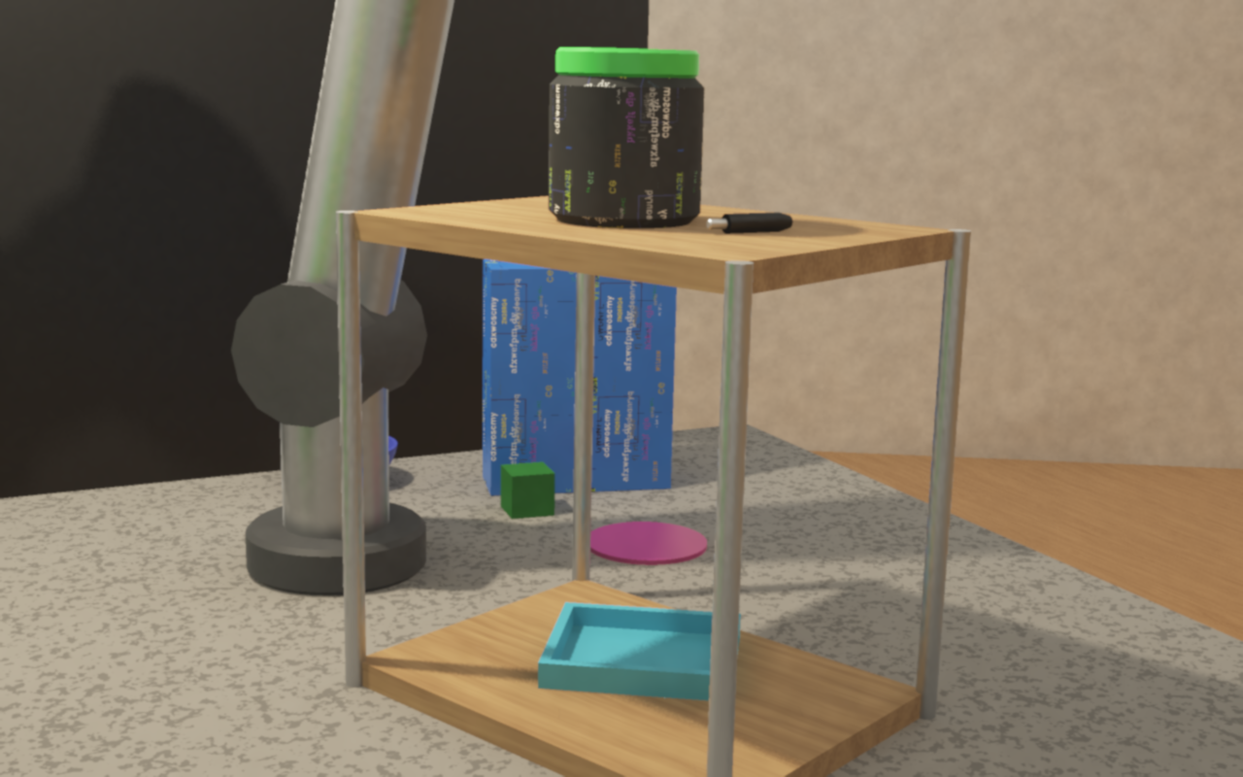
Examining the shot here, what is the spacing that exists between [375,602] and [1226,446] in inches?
159.30

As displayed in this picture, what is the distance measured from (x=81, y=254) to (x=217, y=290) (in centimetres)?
14.5

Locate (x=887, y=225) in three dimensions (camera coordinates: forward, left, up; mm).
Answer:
(846, -153, 93)

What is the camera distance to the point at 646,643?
94.5 centimetres

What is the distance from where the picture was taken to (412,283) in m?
1.700

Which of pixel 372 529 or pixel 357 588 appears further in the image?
pixel 372 529

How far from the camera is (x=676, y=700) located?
86.9cm

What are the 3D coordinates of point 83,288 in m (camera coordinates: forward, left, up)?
(1.543, 0.563, 0.104)

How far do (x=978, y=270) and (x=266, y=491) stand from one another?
3504 millimetres

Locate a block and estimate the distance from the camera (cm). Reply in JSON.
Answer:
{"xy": [527, 489], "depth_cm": 125.4}

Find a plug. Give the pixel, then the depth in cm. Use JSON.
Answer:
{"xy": [751, 222], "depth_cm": 78.7}

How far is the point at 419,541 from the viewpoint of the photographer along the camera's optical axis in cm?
110.7

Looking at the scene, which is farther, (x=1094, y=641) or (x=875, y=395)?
(x=875, y=395)

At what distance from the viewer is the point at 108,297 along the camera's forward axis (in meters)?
1.555

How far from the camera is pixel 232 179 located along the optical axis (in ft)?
5.206

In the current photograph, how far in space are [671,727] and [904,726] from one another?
0.147 metres

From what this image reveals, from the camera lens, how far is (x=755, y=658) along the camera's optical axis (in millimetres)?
934

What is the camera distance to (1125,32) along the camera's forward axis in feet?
14.148

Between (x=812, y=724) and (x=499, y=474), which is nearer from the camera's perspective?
(x=812, y=724)
